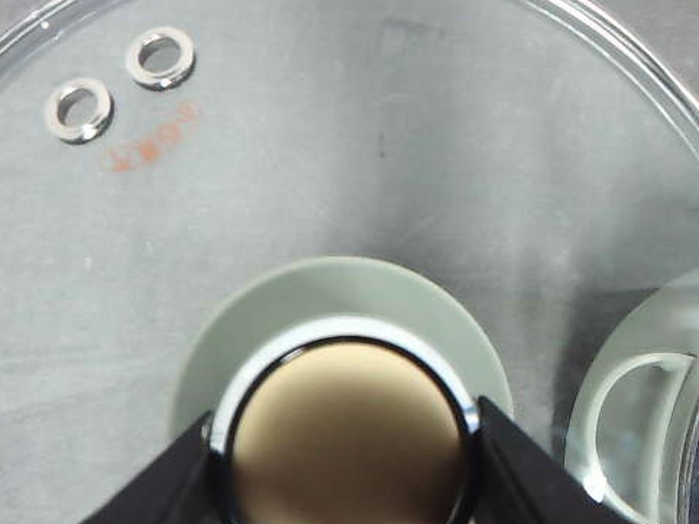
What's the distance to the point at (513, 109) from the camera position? 16.8 inches.
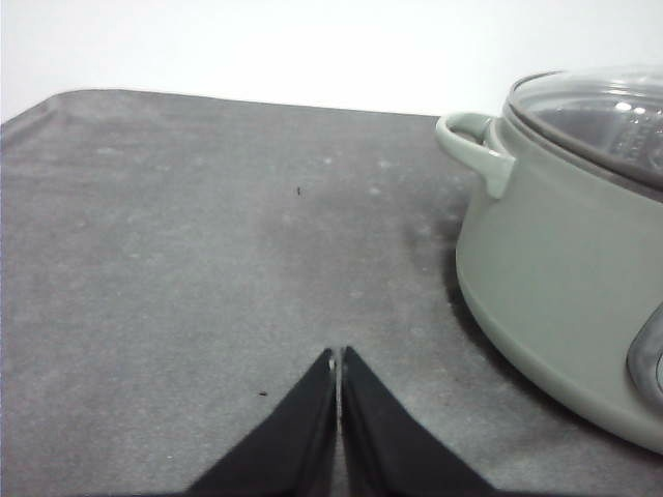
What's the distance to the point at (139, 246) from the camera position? 14.4 inches.
